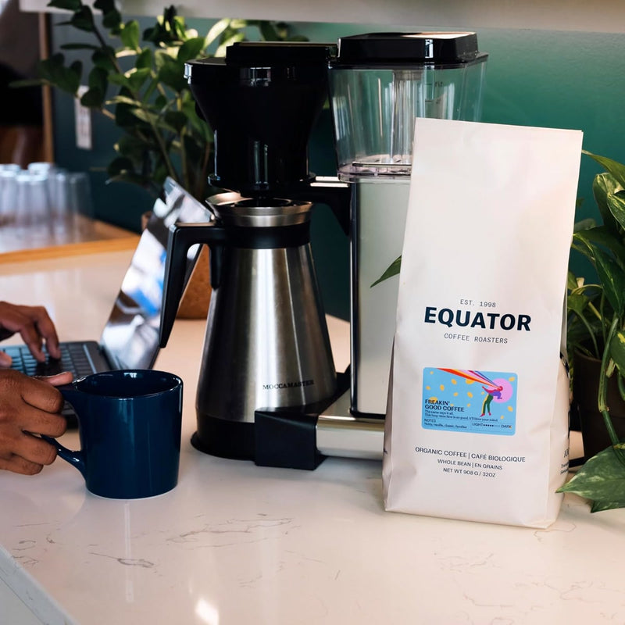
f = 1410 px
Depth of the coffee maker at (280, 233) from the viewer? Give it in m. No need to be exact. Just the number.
1.3
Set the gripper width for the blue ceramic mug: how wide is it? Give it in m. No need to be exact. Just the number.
0.1
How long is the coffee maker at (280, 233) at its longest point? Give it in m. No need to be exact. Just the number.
0.4
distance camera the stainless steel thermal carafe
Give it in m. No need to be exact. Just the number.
1.3
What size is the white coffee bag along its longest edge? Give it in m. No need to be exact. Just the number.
0.3
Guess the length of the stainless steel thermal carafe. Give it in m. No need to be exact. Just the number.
0.2
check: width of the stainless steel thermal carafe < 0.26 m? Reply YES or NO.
YES
